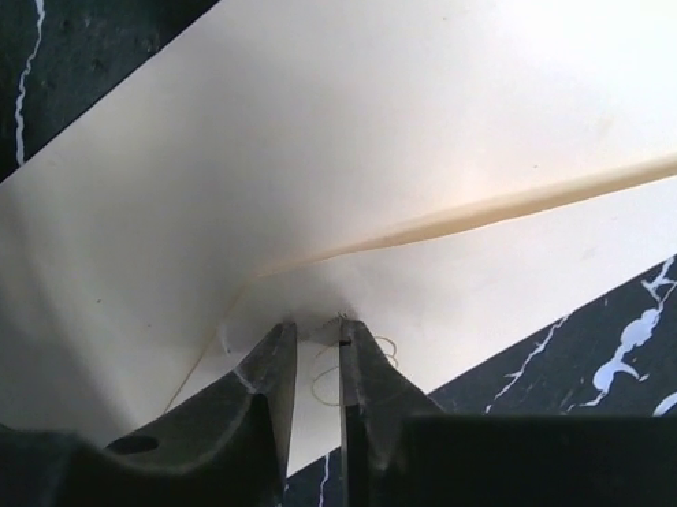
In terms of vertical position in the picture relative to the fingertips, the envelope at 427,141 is further up.
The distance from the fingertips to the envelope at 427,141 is 5 centimetres.
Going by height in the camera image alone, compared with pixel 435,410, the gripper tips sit higher.
